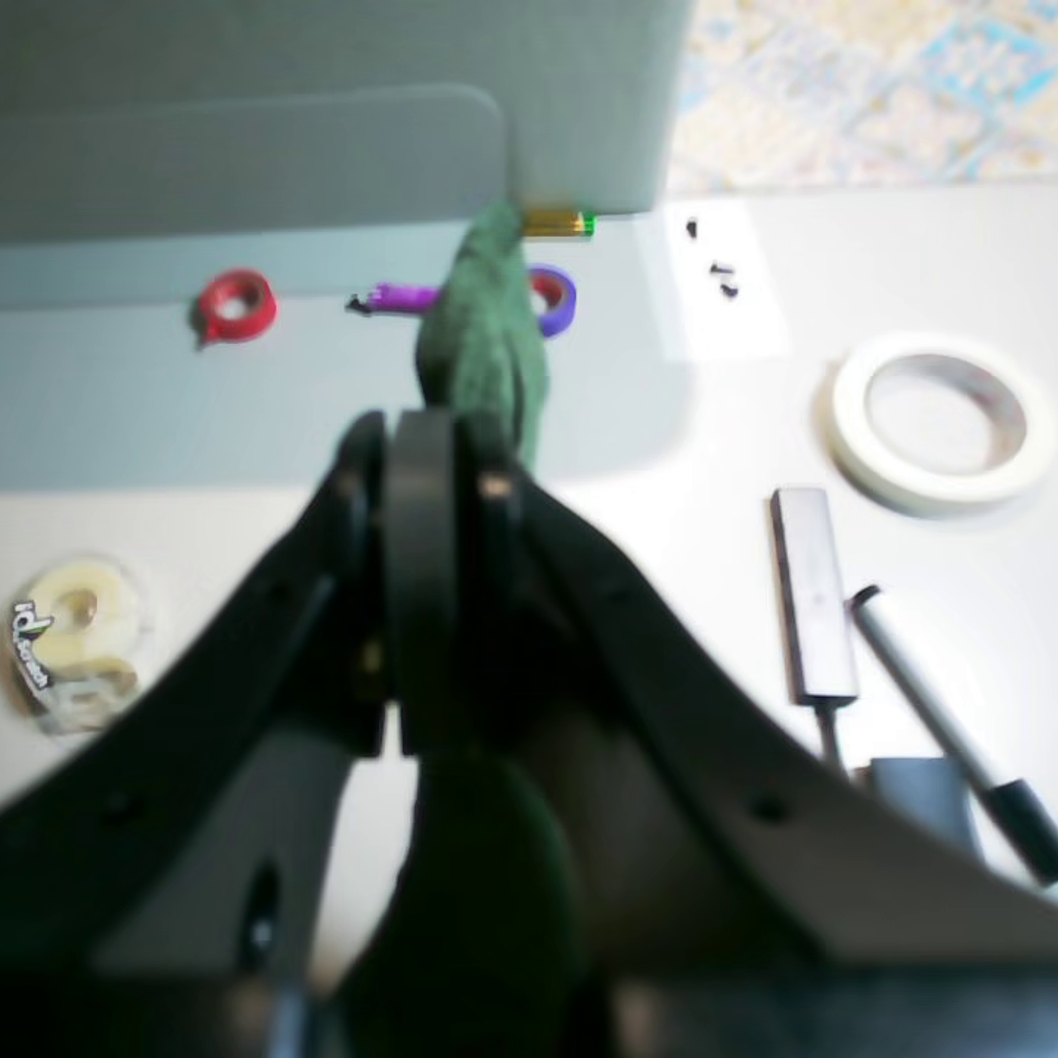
Is the masking tape roll @ <949, 357> small enough across to fit a 2 in opening?
nope
Checking: how far is the masking tape roll @ <949, 357> from my camera right now? Report lengths in inches. Roughly is fine. Number only.
19
